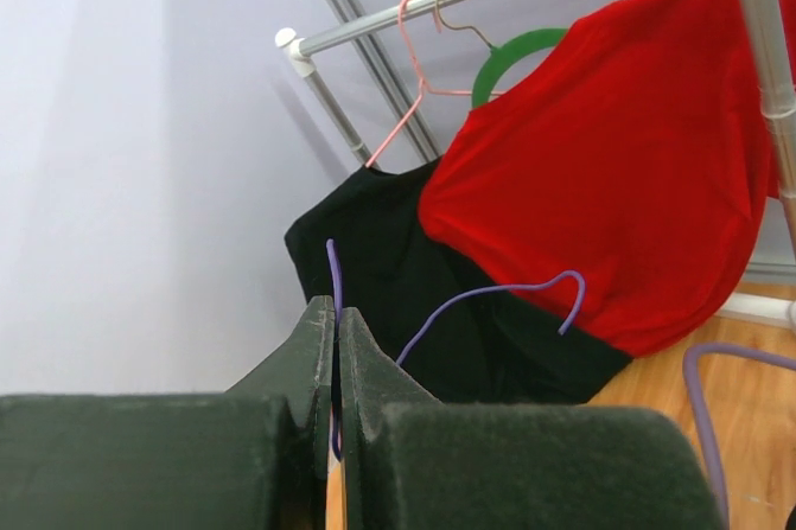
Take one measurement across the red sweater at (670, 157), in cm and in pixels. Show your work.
Real span ≈ 28.1 cm
Edges: (534, 73), (762, 214)
Apparent span = √((762 − 534)² + (214 − 73)²) = 268 px
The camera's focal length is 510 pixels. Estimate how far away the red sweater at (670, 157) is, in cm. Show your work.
Depth = focal length × real span ÷ apparent span = 510 × 28.1 ÷ 268 = 53.5 cm
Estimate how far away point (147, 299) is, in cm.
63.0
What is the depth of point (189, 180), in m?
0.661
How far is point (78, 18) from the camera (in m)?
0.568
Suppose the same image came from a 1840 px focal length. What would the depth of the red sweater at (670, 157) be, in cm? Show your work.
Depth = focal length × real span ÷ apparent span = 1840 × 28.1 ÷ 268 = 192.9 cm
